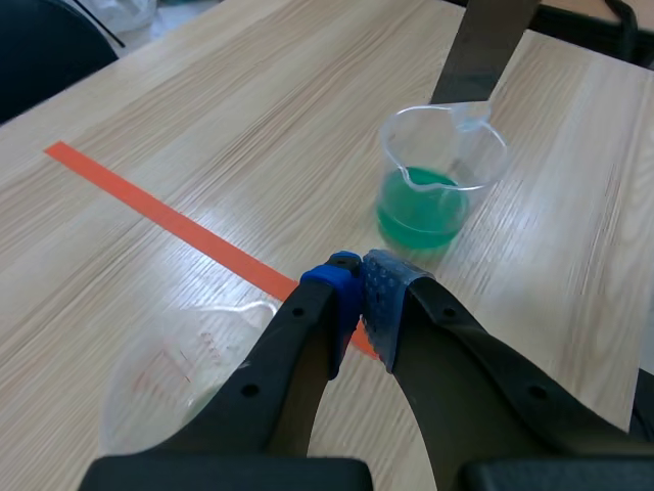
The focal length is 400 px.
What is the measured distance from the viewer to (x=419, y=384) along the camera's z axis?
9.7cm

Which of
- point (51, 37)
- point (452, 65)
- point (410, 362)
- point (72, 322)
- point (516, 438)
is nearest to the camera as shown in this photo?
point (516, 438)

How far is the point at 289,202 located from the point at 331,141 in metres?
0.09

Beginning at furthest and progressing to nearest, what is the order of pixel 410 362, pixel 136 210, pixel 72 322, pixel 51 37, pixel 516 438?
pixel 51 37, pixel 136 210, pixel 72 322, pixel 410 362, pixel 516 438

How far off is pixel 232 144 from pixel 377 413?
28.7 cm

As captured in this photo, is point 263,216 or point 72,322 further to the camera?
point 263,216

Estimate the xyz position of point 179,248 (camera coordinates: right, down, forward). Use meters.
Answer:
(-0.126, -0.005, 0.334)

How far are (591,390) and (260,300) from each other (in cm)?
25.1

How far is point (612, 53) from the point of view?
59.6 centimetres

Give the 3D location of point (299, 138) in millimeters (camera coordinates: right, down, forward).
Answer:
(-31, -118, 414)

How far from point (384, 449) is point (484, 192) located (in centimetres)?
19.0

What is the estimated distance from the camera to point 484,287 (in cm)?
32.7

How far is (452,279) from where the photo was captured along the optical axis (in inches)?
12.98

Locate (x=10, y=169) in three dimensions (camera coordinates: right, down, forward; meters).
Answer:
(-0.300, -0.079, 0.373)

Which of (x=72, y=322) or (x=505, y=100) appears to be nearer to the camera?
(x=72, y=322)

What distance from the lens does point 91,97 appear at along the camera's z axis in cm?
43.5

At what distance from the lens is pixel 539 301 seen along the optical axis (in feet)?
1.06

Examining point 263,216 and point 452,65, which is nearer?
point 452,65

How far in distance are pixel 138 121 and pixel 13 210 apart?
0.14 meters

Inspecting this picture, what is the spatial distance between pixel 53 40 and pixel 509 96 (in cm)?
52.1

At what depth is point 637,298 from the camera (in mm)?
331

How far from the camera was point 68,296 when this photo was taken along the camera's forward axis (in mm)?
306

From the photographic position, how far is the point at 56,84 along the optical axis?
17.78 inches
